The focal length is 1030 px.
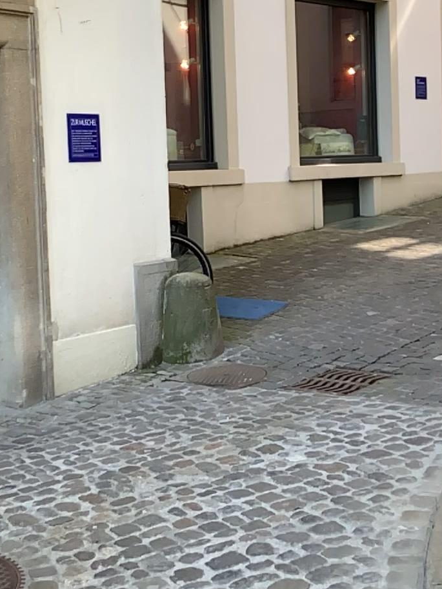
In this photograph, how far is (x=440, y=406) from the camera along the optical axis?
4900 millimetres

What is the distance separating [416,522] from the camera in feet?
11.7

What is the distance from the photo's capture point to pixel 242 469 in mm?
4235

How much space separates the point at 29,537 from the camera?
3.66 meters
